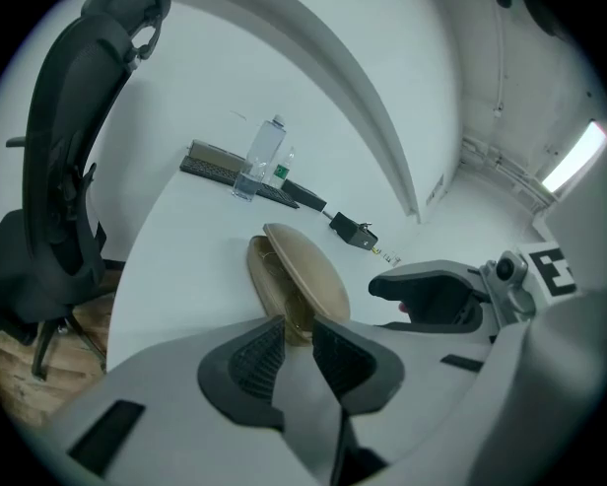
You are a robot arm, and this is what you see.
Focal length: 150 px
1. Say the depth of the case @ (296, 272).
5.1 inches
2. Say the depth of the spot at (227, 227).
9.2 inches
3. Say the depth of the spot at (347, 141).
31.6 inches
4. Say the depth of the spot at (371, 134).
33.3 inches
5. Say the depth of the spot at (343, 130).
29.2 inches
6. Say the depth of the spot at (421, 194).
61.5 inches
